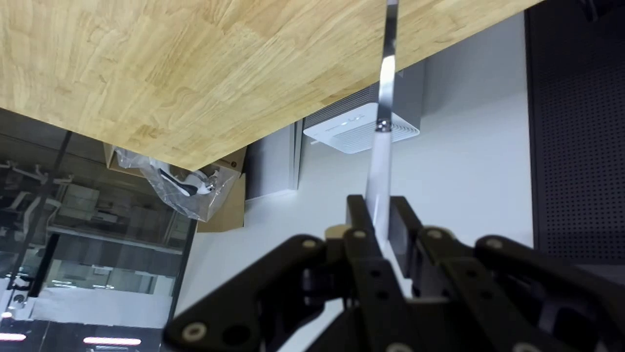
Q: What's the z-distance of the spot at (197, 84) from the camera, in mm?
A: The camera is 664 millimeters from the spot at (197, 84).
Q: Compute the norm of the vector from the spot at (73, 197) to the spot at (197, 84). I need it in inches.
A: Best guess: 190.9 inches.
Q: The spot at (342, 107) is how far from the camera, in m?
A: I'd say 1.091 meters.
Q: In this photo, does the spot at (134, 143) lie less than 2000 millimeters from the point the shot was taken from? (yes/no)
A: Yes.
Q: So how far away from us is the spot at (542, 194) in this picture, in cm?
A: 83.8 centimeters from the camera.
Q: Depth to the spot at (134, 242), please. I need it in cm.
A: Close to 479.8 centimeters.
